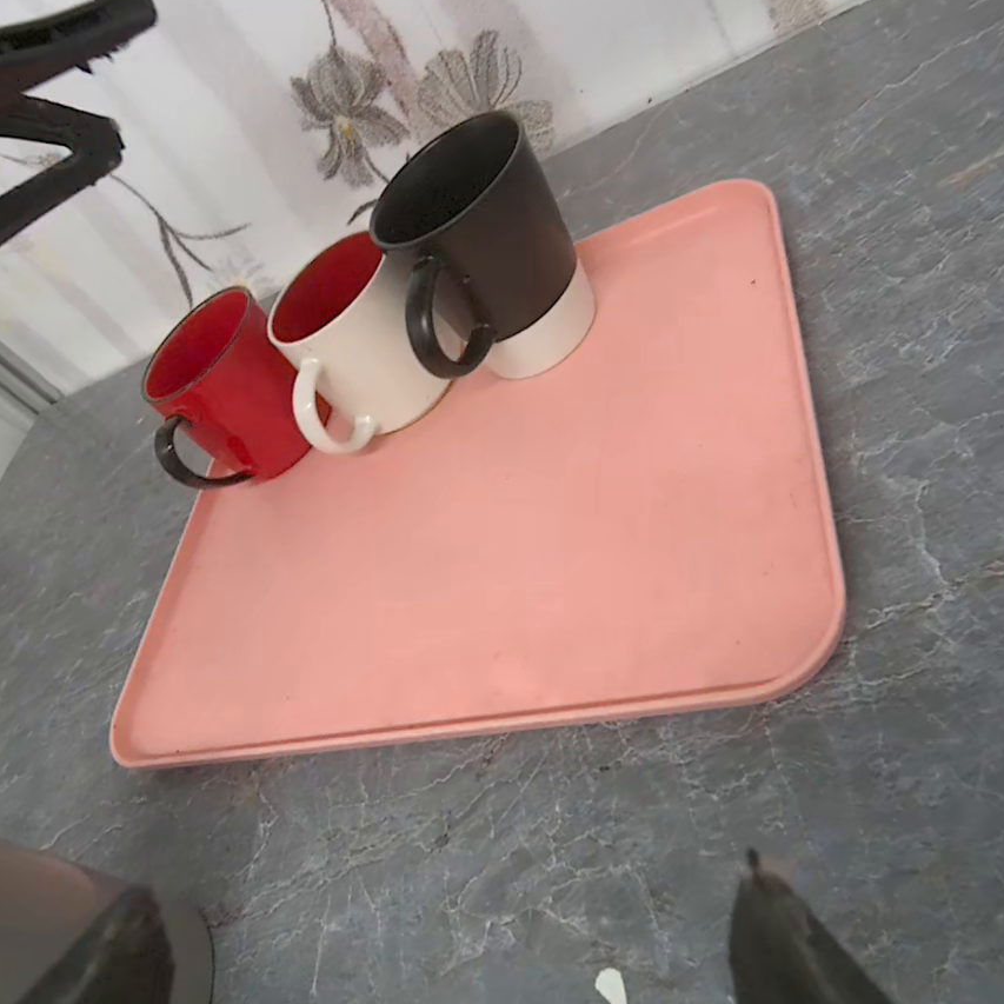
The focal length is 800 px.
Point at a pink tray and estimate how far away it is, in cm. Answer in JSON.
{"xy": [566, 556], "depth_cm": 34.6}
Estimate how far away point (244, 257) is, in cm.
73.2
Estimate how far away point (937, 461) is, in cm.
28.2
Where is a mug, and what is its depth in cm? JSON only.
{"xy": [471, 227], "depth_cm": 35.6}
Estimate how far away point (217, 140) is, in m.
0.65
